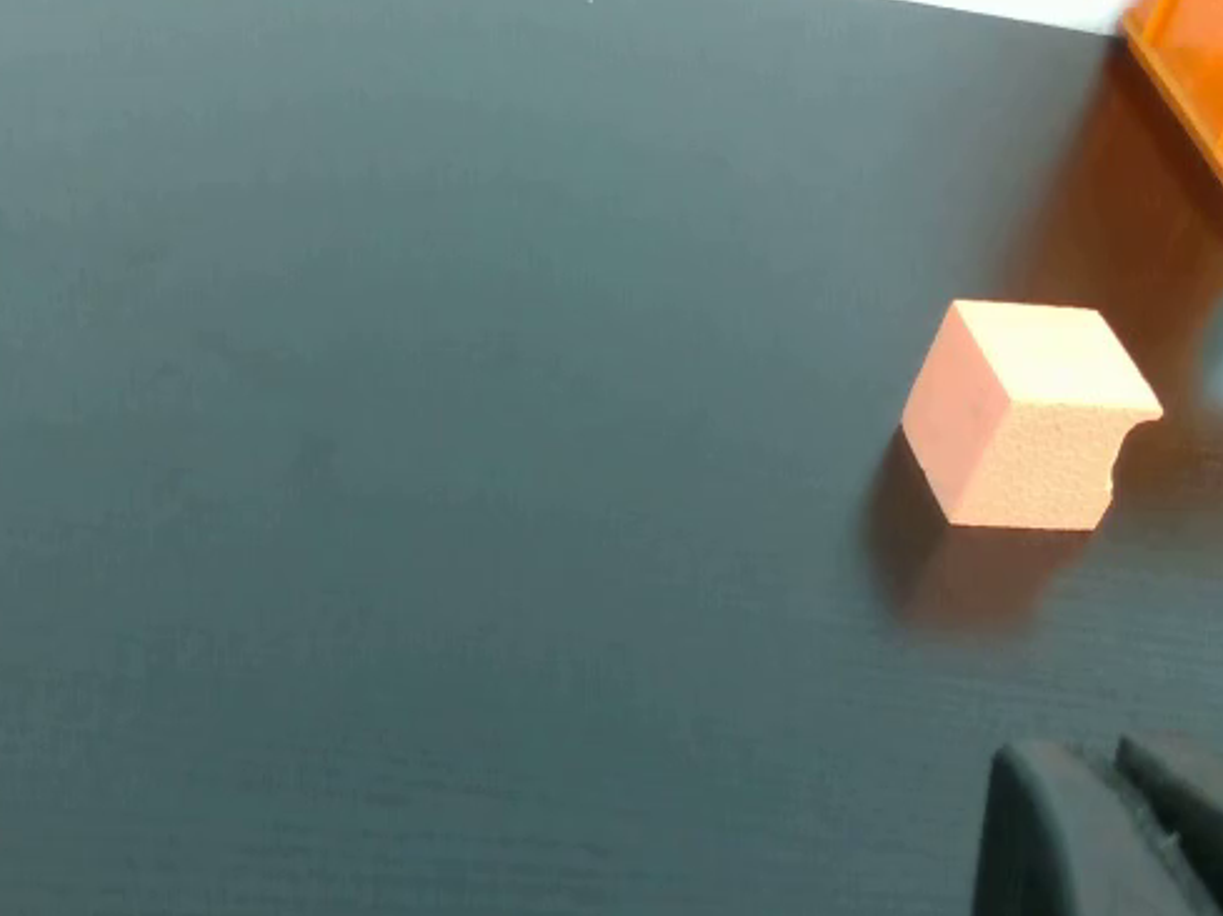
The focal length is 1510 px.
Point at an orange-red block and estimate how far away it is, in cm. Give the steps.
Location: (1026, 404)
Edge pixels: (906, 408), (1136, 424)
Size in pixels = √((1136 − 906)² + (424 − 408)²) = 231 px
Physical size ≈ 5.2 cm
Distance from the camera = focal length × physical size / size in pixels = 1510 × 5.2 / 231 = 34.0 cm
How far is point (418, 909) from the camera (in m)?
0.244
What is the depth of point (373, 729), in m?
0.270
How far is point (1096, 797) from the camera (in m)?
0.101
